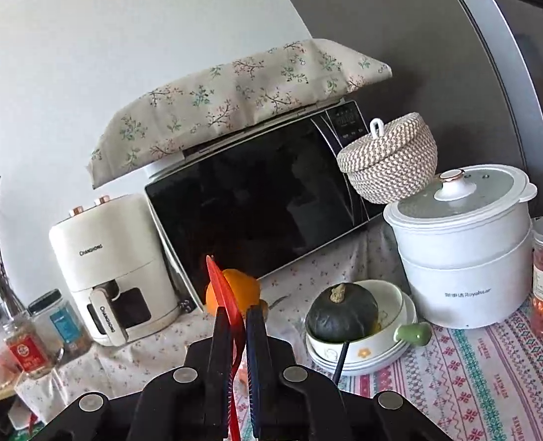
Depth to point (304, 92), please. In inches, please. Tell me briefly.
It's about 20.6 inches away.

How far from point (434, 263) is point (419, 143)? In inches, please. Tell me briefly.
Straight line: 7.1 inches.

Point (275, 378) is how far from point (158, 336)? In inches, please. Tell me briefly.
Around 22.5 inches.

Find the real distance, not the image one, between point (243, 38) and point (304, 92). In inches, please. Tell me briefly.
I get 18.3 inches.

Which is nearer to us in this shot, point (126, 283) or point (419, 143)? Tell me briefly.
Point (419, 143) is closest.

